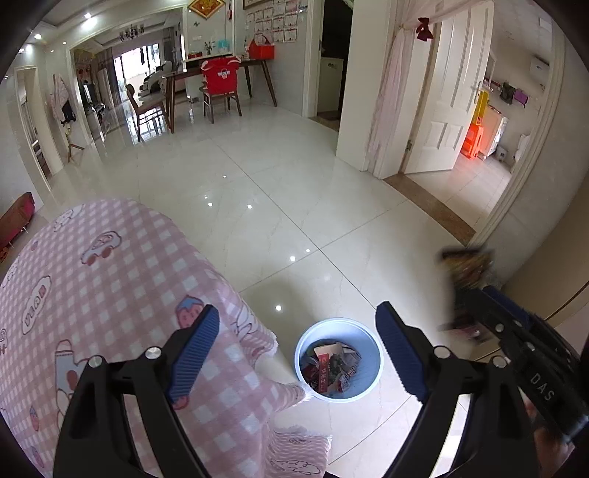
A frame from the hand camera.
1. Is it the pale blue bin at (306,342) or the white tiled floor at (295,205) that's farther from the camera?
The white tiled floor.
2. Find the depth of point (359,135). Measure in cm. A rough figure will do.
Approx. 141 centimetres.
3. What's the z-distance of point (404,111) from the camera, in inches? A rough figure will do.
Approx. 45 inches.
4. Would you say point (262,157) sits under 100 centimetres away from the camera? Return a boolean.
False
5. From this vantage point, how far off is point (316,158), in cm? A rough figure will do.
Approx. 168 centimetres.
